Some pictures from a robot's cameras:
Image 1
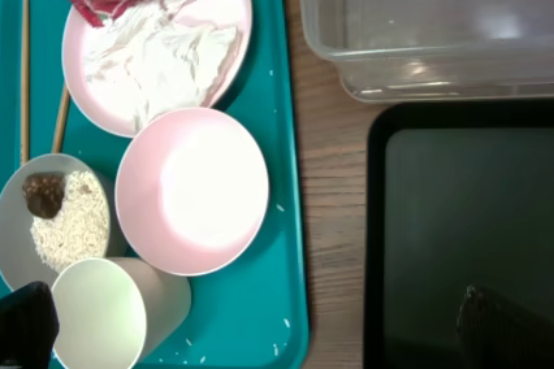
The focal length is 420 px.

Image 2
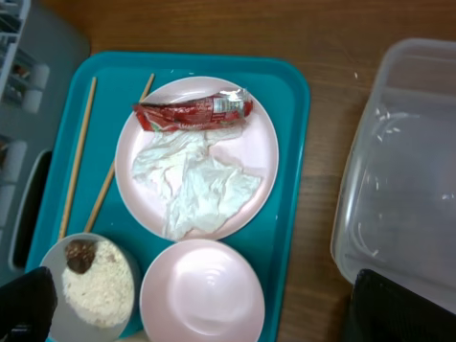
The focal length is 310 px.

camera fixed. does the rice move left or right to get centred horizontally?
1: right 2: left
1
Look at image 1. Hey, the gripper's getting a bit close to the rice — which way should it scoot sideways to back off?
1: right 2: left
1
